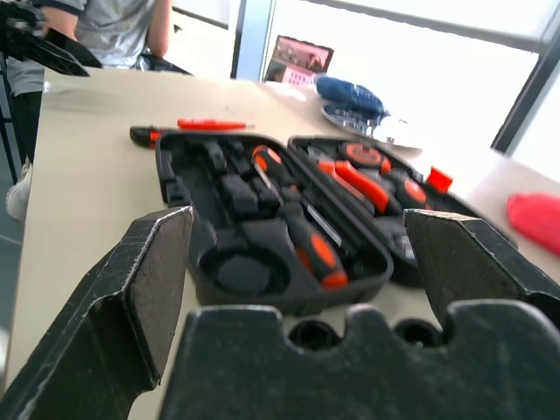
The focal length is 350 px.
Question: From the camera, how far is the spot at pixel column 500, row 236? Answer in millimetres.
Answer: It's about 70 millimetres away.

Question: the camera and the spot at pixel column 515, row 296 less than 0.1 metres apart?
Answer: Yes.

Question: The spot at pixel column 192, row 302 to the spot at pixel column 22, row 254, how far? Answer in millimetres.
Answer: It's about 114 millimetres.

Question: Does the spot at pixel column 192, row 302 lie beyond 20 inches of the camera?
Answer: No.

